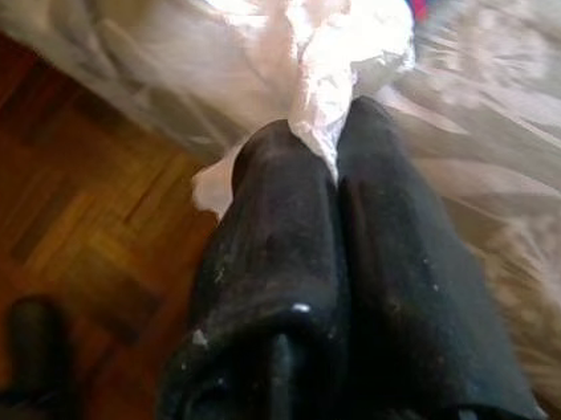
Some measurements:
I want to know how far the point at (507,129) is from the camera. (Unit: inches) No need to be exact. 9 in
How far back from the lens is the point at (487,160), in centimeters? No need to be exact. 24 cm
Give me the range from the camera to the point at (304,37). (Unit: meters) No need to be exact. 0.09 m
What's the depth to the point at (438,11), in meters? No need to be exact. 0.23 m
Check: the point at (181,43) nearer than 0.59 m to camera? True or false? True
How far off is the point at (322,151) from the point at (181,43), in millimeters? 217 mm
